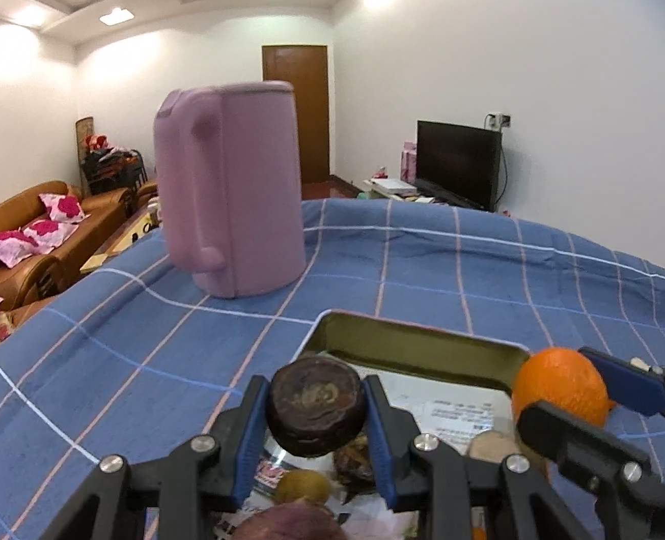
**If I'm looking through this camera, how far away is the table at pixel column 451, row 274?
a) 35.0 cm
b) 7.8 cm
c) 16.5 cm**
a

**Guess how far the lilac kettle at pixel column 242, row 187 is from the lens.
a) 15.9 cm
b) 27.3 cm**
b

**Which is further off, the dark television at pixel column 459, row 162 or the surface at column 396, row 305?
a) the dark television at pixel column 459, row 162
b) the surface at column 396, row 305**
a

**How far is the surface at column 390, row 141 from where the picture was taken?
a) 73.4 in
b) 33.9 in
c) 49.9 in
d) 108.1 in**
d

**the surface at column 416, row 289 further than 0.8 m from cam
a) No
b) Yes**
a

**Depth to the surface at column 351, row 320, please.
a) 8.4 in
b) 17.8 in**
a

